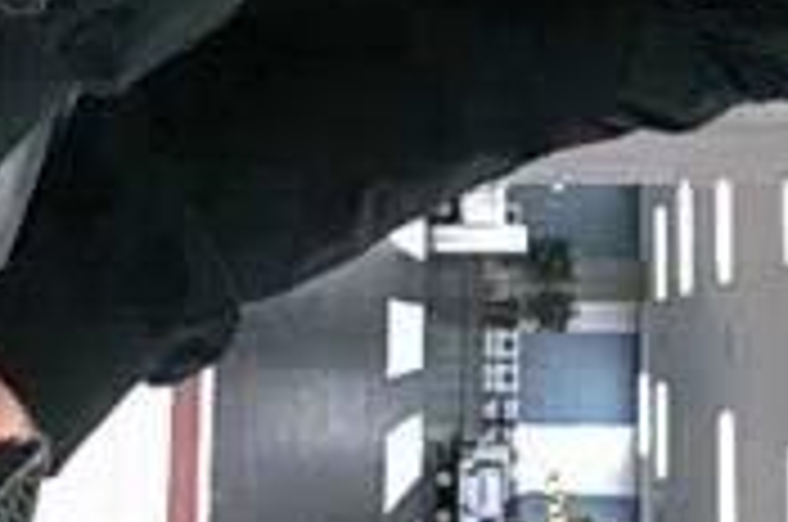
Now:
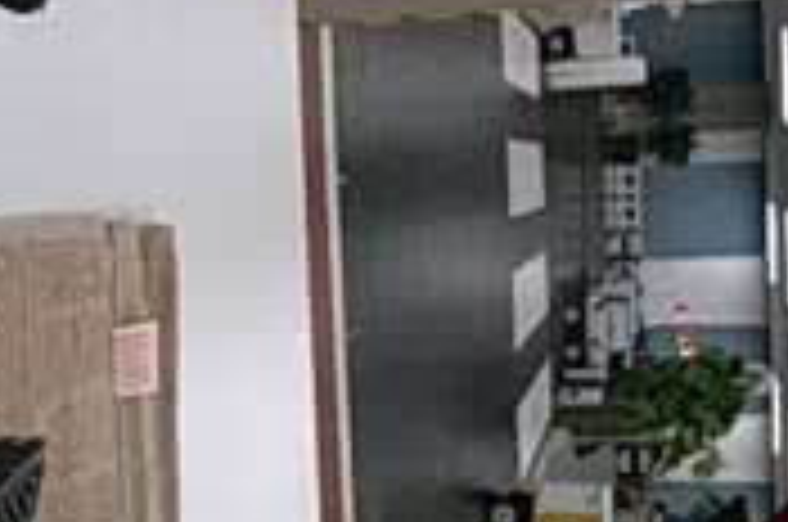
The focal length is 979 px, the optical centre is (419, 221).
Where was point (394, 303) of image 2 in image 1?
[264, 462]
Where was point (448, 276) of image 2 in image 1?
[321, 436]
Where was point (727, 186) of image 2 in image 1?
[603, 356]
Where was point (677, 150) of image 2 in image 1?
[556, 318]
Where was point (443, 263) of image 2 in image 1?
[317, 421]
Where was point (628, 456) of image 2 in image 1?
out of view
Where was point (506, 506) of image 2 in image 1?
out of view
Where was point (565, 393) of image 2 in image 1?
out of view
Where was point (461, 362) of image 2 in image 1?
out of view
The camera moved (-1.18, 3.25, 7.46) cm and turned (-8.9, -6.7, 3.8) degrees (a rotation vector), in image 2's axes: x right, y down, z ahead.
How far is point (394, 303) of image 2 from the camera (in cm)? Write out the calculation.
Same point in image 1: (264, 462)
Lens distortion: small
Corrected for the turn = (264, 462) rotated by (8.9, 6.7, -3.8) degrees = (393, 309)
Shift in y = 309 − 303 = 6 px, too small to triangulate
Depth ≈ 383.4 cm
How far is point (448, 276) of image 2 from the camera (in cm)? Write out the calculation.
Same point in image 1: (321, 436)
Lens distortion: small
Corrected for the turn = (321, 436) rotated by (8.9, 6.7, -3.8) degrees = (446, 282)
Shift in y = 282 − 276 = 6 px, too small to triangulate
Depth ≈ 481.8 cm
